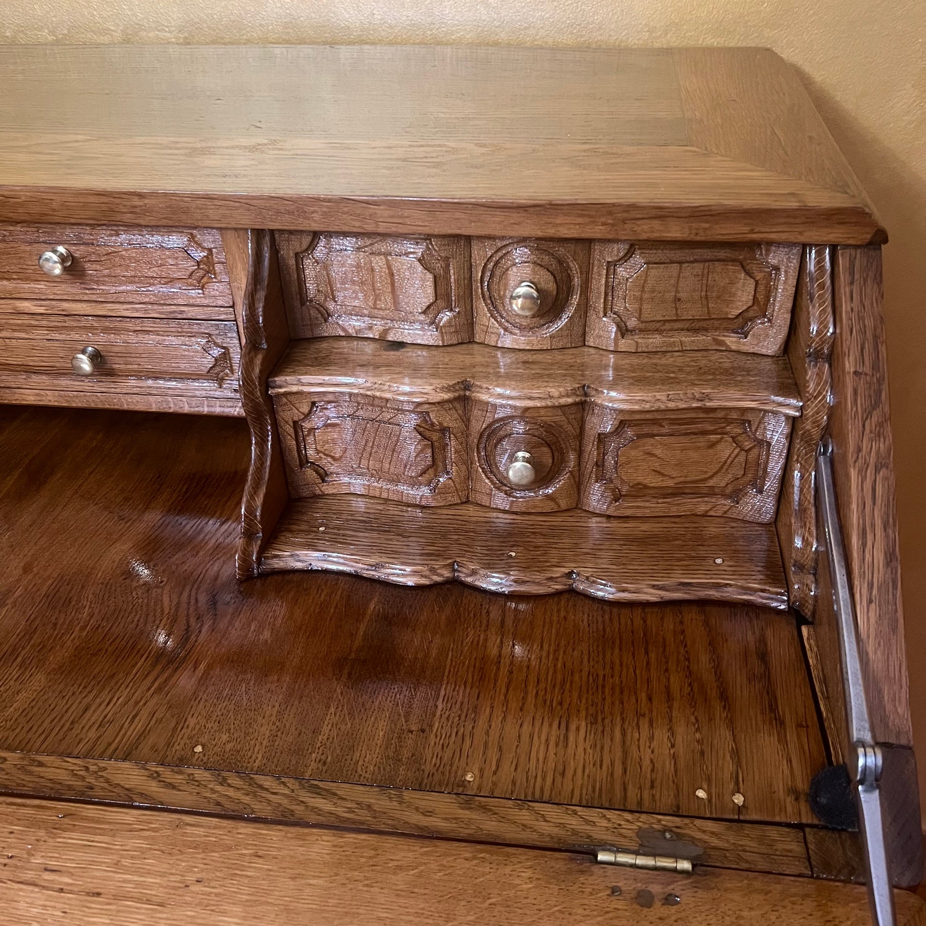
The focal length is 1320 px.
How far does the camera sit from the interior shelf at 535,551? About 0.739 metres from the camera.
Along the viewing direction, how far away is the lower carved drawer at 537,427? It's roughly 0.712 metres from the lens.
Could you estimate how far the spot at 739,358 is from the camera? About 0.706 metres.
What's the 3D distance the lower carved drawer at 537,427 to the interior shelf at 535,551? approx 0.074 metres
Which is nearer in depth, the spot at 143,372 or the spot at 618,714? The spot at 618,714, it seems.
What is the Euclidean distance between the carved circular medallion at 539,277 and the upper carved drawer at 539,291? Close to 0.008 metres.
